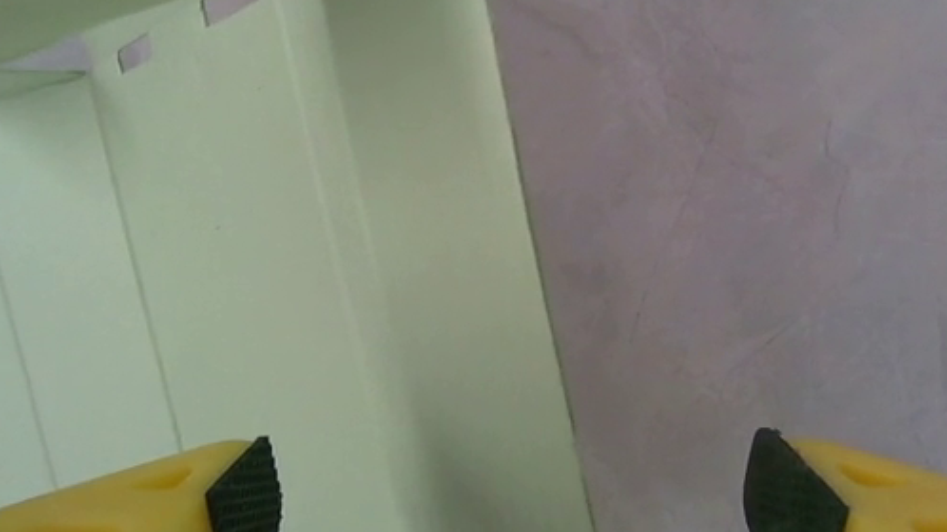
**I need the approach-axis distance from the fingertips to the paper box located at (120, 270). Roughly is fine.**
100 mm.

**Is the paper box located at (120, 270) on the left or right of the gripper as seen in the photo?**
Left.

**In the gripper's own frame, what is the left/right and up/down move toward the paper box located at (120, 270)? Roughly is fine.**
103 mm to the left / 31 mm down.

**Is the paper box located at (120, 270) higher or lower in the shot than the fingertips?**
Higher.

